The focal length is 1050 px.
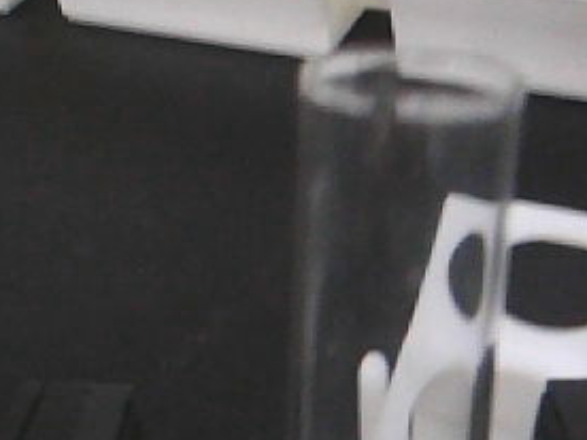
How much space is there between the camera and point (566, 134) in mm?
364

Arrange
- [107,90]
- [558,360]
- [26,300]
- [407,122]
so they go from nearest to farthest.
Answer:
[407,122] < [558,360] < [26,300] < [107,90]

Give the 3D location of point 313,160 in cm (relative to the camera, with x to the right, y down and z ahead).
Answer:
(0.2, -0.5, 9.0)

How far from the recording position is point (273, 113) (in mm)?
393

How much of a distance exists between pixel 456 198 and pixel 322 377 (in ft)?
0.096

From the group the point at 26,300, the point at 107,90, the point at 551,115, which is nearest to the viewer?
the point at 26,300

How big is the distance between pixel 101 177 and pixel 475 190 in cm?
30.0

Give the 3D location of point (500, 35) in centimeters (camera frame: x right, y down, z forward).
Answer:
(7.4, -6.6, 37.2)

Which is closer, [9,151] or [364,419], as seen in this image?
[364,419]

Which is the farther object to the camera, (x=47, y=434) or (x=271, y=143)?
(x=271, y=143)

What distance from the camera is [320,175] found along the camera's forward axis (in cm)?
8.8

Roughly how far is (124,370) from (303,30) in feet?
0.566

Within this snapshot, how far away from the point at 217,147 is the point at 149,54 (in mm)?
80

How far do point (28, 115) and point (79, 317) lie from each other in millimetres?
121

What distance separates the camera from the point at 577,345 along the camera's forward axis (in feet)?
0.518

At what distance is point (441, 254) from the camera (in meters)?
0.093

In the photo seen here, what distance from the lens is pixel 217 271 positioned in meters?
0.328

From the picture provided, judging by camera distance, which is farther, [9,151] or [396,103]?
[9,151]

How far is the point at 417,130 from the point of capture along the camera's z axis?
0.256 ft

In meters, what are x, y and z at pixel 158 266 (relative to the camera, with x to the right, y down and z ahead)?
(-0.042, 0.015, 0.333)

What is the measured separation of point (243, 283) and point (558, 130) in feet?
0.420

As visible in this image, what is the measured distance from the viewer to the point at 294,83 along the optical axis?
16.01 inches

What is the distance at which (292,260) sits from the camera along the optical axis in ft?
1.079
